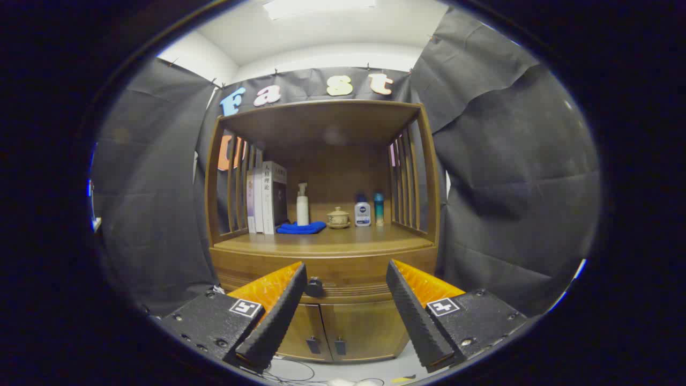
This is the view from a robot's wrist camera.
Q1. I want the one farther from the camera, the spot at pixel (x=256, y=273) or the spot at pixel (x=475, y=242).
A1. the spot at pixel (x=475, y=242)

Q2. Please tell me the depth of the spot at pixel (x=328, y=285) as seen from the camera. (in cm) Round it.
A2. approx. 32 cm

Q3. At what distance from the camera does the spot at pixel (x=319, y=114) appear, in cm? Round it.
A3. approx. 41 cm

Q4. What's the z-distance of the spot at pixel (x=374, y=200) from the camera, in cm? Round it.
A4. approx. 68 cm

